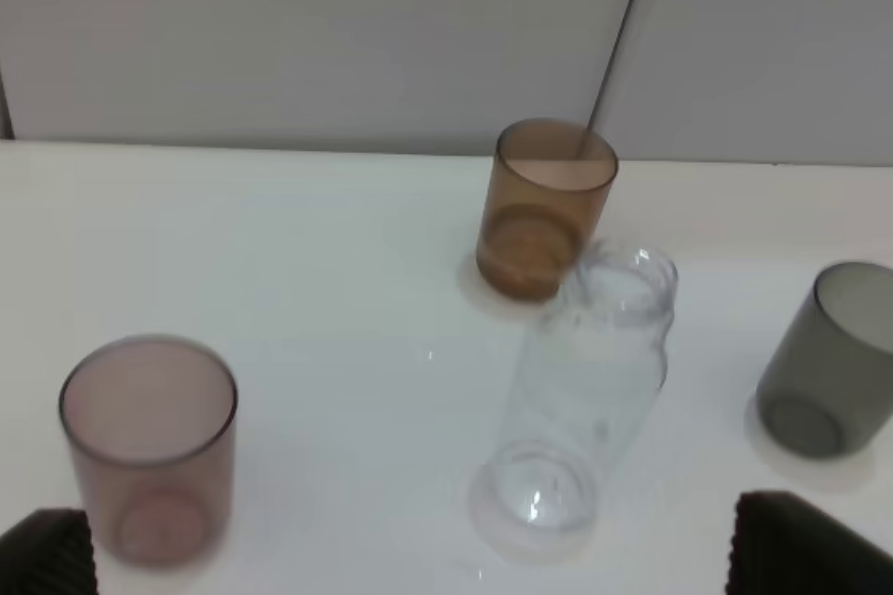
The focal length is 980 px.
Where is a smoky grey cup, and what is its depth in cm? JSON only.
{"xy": [831, 359], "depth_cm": 46.6}
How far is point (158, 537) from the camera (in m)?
0.40
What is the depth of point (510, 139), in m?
0.57
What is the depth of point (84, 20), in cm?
61.6
